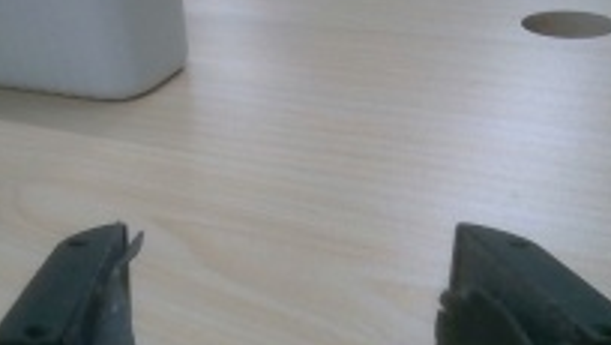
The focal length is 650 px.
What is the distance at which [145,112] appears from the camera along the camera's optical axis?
1.040 feet

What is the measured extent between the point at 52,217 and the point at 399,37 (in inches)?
9.16

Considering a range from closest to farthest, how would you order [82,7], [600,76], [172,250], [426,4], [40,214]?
[172,250] < [40,214] < [82,7] < [600,76] < [426,4]

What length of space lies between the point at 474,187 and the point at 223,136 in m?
0.110

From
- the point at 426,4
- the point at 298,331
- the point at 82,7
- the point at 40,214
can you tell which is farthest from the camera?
the point at 426,4

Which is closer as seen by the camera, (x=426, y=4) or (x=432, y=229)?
(x=432, y=229)

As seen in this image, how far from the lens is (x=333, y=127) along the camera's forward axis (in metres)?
0.295

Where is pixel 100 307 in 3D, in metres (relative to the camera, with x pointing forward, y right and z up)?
(0.081, -0.027, -0.017)

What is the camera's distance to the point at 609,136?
0.280 meters

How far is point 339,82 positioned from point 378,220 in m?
0.122

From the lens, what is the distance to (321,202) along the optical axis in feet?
0.796

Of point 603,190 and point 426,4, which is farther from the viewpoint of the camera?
point 426,4

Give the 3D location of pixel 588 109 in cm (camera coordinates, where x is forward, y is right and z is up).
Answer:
(30.2, 12.2, 2.6)

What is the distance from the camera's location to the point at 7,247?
224 mm

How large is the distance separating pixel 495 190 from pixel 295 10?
244mm

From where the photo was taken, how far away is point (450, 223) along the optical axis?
22.9cm

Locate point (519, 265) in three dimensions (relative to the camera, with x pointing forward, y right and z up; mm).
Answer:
(88, 28, -12)

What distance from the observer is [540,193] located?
24.4 cm

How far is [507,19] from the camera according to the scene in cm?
40.9

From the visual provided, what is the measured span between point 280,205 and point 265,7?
0.248 metres

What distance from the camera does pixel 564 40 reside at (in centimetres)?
37.5

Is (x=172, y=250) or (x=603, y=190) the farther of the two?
(x=603, y=190)

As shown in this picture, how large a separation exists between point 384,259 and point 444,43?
19.8cm
